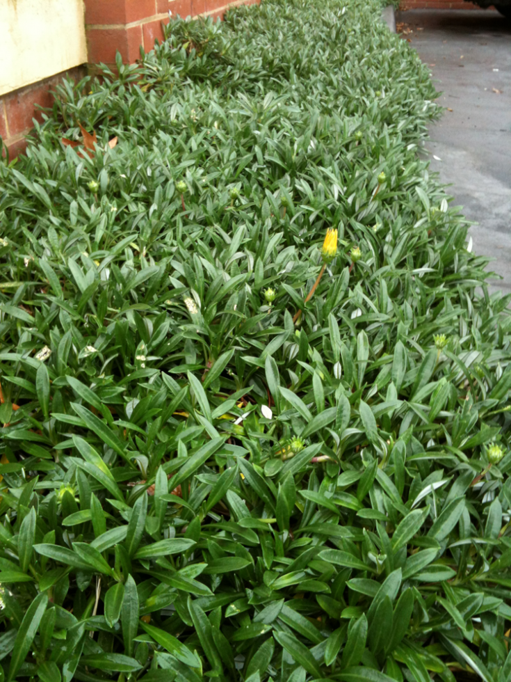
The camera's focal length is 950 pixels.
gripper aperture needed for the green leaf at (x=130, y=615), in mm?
15 millimeters.
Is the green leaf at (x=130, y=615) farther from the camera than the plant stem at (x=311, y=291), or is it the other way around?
The plant stem.
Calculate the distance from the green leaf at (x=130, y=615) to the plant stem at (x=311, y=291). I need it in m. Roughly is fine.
0.47 meters.
